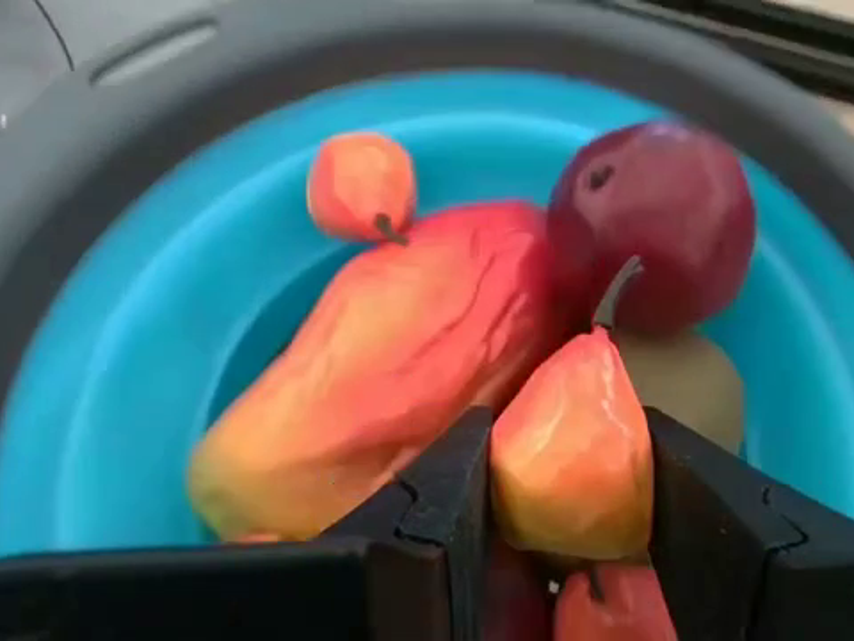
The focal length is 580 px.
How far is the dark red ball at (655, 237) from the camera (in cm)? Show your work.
True size ≈ 4.4 cm
Opposite edges: (625, 129), (682, 330)
Size in pixels = √((682 − 625)² + (330 − 129)²) = 209 px
Depth = focal length × true size ÷ size in pixels = 580 × 4.4 ÷ 209 = 12.2 cm
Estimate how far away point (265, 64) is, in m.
0.14
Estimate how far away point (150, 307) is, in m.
0.14
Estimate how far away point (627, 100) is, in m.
0.15
